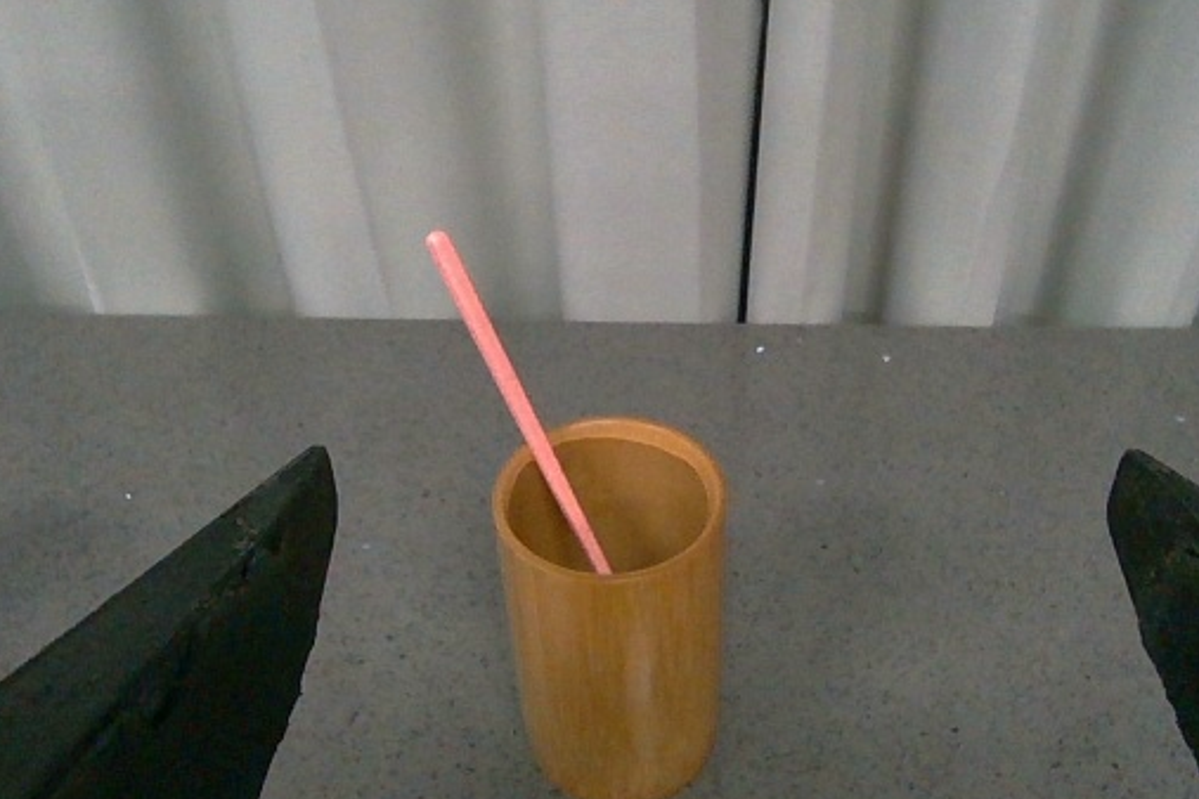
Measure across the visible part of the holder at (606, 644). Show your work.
Real size ≈ 7.2 cm
Edge pixels: (509, 613), (722, 613)
Size in the image = 722 - 509 = 213 px
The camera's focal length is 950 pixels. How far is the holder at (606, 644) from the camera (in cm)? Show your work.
Distance from the camera = focal length * real size / size in the image = 950 * 7.2 / 213 = 32.1 cm
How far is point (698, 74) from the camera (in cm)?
54.8
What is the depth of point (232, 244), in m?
0.678
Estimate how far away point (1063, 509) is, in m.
0.485
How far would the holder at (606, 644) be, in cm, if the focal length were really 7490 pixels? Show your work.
Distance from the camera = focal length * real size / size in the image = 7490 * 7.2 / 213 = 253.2 cm
